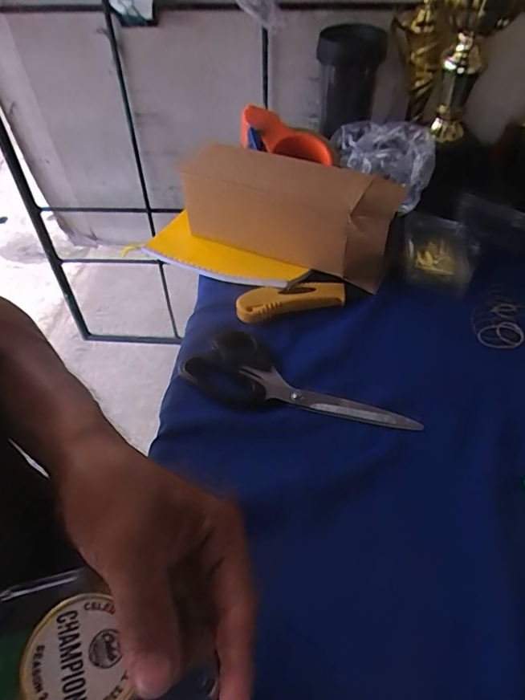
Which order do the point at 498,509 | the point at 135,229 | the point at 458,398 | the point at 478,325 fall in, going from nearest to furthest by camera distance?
the point at 498,509, the point at 458,398, the point at 478,325, the point at 135,229

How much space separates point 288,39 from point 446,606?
0.681 metres

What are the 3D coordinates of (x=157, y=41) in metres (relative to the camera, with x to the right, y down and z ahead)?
(-0.149, -0.438, 0.678)

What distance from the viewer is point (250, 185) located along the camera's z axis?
1.850 feet

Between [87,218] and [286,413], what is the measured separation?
69.8 centimetres

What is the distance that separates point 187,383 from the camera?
44.7cm

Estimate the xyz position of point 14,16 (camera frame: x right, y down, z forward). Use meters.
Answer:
(-0.329, -0.444, 0.636)

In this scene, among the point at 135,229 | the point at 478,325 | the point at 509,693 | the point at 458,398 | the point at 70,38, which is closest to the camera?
the point at 509,693

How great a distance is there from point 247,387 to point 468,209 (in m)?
0.387

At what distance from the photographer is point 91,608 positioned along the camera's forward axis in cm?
21.4

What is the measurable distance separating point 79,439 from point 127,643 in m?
0.102

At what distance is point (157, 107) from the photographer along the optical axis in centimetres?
73.8

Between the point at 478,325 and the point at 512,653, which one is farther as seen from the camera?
the point at 478,325

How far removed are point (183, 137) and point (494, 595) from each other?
2.376 ft

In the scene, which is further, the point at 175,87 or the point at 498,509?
the point at 175,87

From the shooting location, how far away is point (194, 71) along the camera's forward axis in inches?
27.17

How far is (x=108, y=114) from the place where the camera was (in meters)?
0.730

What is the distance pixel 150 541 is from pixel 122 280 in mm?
1854

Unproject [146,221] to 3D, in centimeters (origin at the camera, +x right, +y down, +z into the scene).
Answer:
(-21.4, -23.6, 88.3)

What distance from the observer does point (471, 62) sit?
1.695ft

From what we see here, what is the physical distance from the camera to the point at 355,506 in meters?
0.401

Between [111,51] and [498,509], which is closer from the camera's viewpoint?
[498,509]

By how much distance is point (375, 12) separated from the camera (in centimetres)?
59.4
